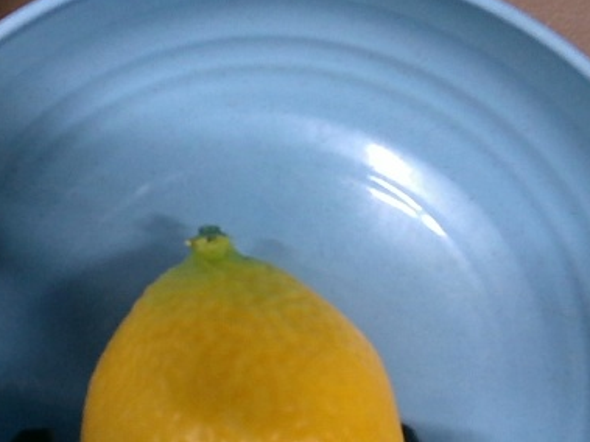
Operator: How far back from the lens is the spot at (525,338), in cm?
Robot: about 13.6cm
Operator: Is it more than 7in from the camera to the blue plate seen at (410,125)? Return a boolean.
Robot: false
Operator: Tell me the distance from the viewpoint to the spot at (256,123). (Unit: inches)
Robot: about 5.2in
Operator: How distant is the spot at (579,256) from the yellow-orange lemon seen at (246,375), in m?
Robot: about 0.081m
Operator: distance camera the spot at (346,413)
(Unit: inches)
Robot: about 3.6in
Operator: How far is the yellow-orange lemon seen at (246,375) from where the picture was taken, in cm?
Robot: about 8.8cm
